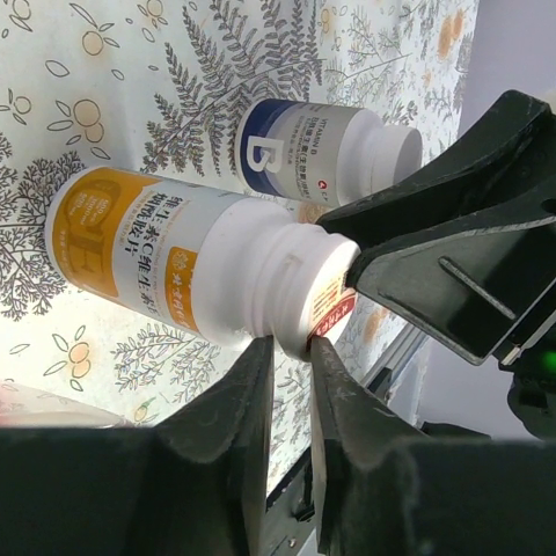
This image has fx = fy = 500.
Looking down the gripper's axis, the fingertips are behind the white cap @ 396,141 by 11.2 cm.
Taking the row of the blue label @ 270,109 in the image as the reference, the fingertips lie below it.
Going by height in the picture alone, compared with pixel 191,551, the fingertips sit higher.
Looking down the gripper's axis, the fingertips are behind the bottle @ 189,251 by 2.0 cm.
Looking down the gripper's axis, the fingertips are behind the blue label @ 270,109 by 14.8 cm.
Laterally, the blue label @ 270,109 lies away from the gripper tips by 1.1 cm left.
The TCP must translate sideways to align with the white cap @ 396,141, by 4.8 cm right.
